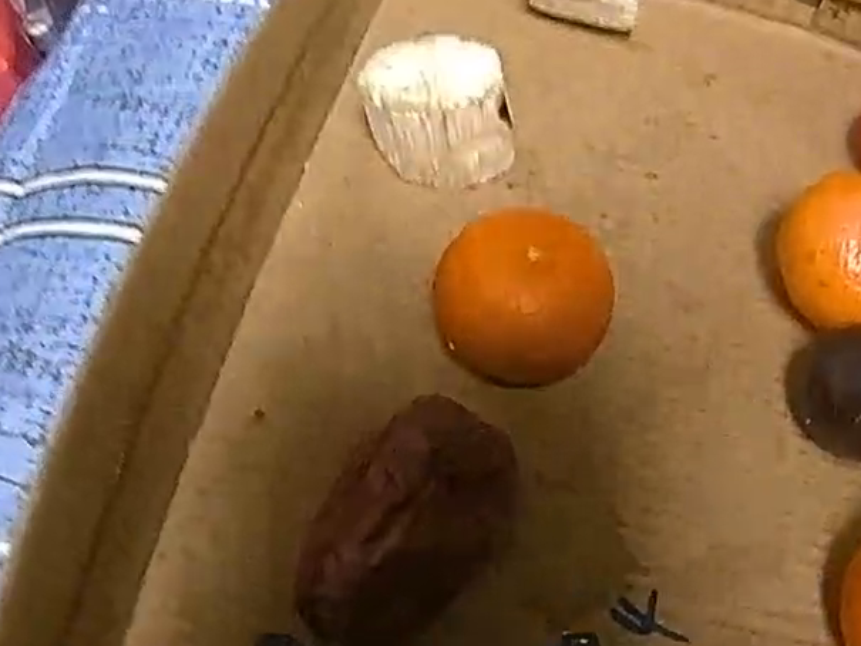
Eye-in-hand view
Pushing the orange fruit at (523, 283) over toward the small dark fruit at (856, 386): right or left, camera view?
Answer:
right
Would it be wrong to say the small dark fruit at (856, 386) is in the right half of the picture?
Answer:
no
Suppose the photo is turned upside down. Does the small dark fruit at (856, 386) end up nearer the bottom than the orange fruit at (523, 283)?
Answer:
no
